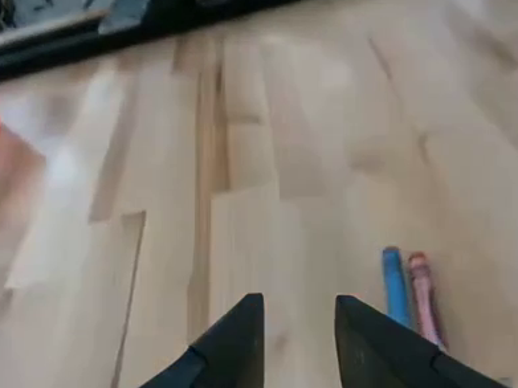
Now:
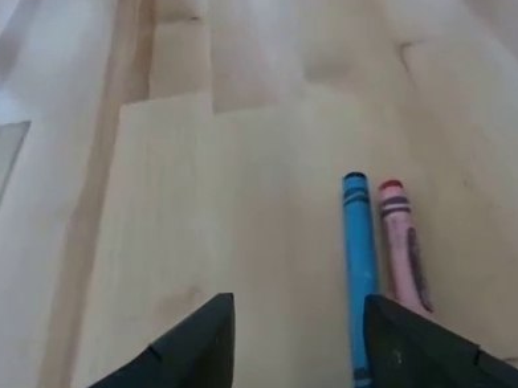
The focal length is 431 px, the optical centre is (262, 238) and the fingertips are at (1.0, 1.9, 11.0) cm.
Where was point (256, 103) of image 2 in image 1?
[312, 191]
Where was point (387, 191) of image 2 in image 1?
[414, 260]
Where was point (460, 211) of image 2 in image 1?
[469, 275]
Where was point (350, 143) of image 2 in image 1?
[385, 222]
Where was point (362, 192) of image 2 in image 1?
[396, 262]
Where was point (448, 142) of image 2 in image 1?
[459, 219]
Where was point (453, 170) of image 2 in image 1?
[464, 242]
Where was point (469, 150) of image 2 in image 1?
[476, 226]
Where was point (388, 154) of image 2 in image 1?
[415, 230]
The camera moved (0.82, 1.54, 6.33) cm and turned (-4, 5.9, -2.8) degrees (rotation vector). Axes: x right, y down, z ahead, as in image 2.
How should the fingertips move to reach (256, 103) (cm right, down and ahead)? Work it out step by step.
In image 1: (312, 191)
Lens distortion: small
With the camera's turn undone = (312, 191) rotated by (4, -5.9, 2.8) degrees = (271, 162)
Disparity in y = 162 - 103 = 59 px
Pixels from centre = 162 - 238 = -76 px
Depth = (focal length * move down - pixels from centre * move ahead) / disparity = (431 * 1.54 - (-76) * 6.33) / 59 = (663.74 - (-481.08)) / 59 = 1144.82 / 59 = 19.4 cm
Right of the camera = (x - centre x) * depth / focal length = (256 - 262) * 19.4 / 431 = -0.3 cm
Down from the camera = (y - centre y) * depth / focal length = (103 - 238) * 19.4 / 431 = -6.1 cm
Offset = (right, down, depth) - fingertips = (-0.3, -6.1, 19.4) - (1.0, 1.9, 11.0) = (-1.3, -8.0, 8.4) cm
If I closed now, would that point be between the fingertips? no
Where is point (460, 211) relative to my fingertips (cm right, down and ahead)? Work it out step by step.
In image 1: (469, 275)
Lens distortion: small
With the camera's turn undone = (469, 275) rotated by (4, -5.9, 2.8) degrees = (415, 252)
Disparity in x = 415 - 460 = -45 px
Pixels from centre = 415 - 262 = 153 px
Depth = (focal length * move right - pixels from centre * move ahead) / disparity = (431 * 0.82 - 153 * 6.33) / (-45) = (353.42 - 968.49) / (-45) = -615.07 / (-45) = 13.7 cm
Right of the camera = (x - centre x) * depth / focal length = (460 - 262) * 13.7 / 431 = 6.3 cm
Down from the camera = (y - centre y) * depth / focal length = (211 - 238) * 13.7 / 431 = -0.9 cm
Offset = (right, down, depth) - fingertips = (6.3, -0.9, 13.7) - (1.0, 1.9, 11.0) = (5.3, -2.8, 2.7) cm
If I closed now, would that point be between the fingertips? no
